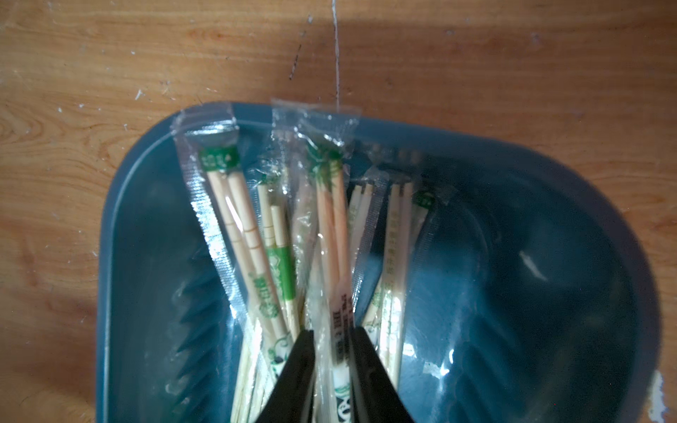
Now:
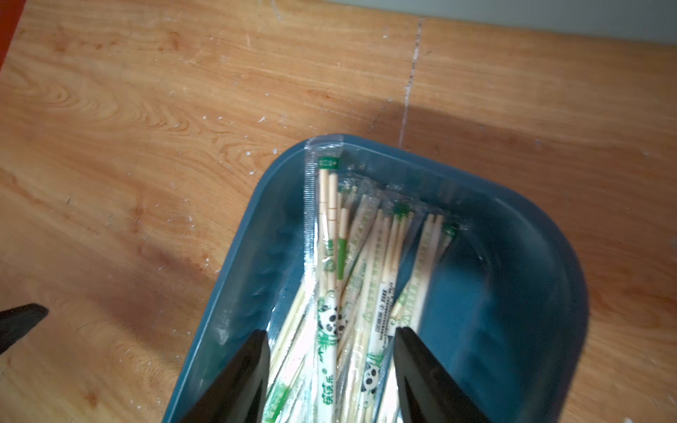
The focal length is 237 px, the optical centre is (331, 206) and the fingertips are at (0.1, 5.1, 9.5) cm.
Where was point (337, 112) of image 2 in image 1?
[239, 58]
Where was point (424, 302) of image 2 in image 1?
[402, 302]
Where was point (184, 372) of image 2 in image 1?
out of view
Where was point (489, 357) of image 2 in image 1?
[489, 350]
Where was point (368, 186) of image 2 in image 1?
[301, 165]
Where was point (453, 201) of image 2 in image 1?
[423, 161]
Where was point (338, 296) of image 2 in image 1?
[294, 331]
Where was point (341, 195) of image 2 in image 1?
[265, 188]
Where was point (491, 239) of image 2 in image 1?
[481, 204]
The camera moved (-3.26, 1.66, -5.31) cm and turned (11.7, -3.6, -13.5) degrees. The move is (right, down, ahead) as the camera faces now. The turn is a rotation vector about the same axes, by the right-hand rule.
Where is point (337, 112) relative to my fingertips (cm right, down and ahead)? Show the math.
Match in image 1: (239, 58)
Lens distortion: small
Without the rotation = (239, 58) rotated by (-11.7, 3.6, 13.5) degrees = (291, 107)
Shift in x = 291 - 337 = -46 px
Pixels from centre = 291 - 331 = -40 px
Depth = (focal length · move right - pixels from centre · move ahead) / shift = (237 · (-3.26) - (-40) · (-5.31)) / (-46) = (-772.62 - 212.4) / (-46) = -985.02 / (-46) = 21.4 cm
Right of the camera ≈ 0.5 cm
Down from the camera ≈ -7.9 cm
Offset = (right, down, depth) - fingertips = (0.5, -7.9, 21.4) - (0.1, 5.1, 9.5) = (0.4, -13.0, 11.9) cm
If I closed now, would that point be between the fingertips? no
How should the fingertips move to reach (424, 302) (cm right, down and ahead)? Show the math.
Match in image 1: (402, 302)
Lens distortion: small
Without the rotation = (402, 302) rotated by (-11.7, 3.6, 13.5) degrees = (394, 385)
Shift in y = 385 - 302 = 83 px
Pixels from centre = 385 - 206 = 179 px
Depth = (focal length · move down - pixels from centre · move ahead) / shift = (237 · 1.66 - 179 · (-5.31)) / 83 = (393.42 - (-950.49)) / 83 = 1343.91 / 83 = 16.2 cm
Right of the camera ≈ 6.3 cm
Down from the camera ≈ 6.1 cm
Offset = (right, down, depth) - fingertips = (6.3, 6.1, 16.2) - (0.1, 5.1, 9.5) = (6.2, 1.0, 6.7) cm
If I closed now, would that point be between the fingertips? no
